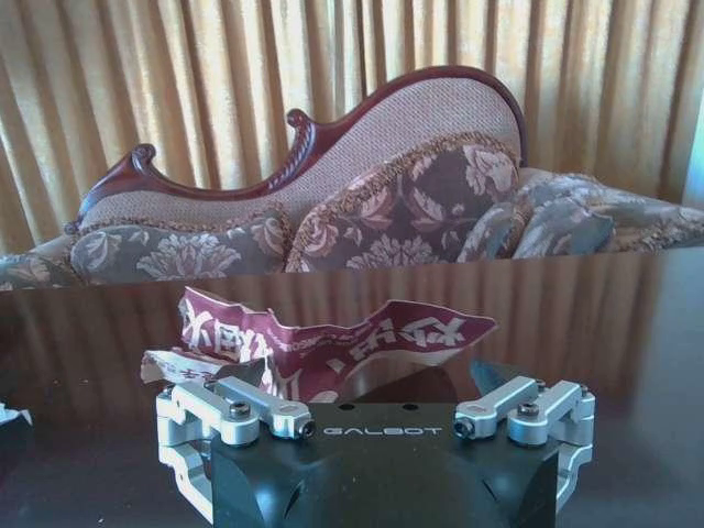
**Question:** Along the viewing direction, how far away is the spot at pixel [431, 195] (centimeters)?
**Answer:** 129.6 centimeters

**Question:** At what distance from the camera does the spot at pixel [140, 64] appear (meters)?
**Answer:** 1.919 meters

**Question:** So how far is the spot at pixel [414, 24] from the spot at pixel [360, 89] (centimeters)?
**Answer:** 36.8 centimeters

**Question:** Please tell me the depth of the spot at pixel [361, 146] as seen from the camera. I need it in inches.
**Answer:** 58.7 inches

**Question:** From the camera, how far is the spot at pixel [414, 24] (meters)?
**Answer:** 1.921 meters

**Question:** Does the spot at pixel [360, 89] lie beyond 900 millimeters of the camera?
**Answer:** yes

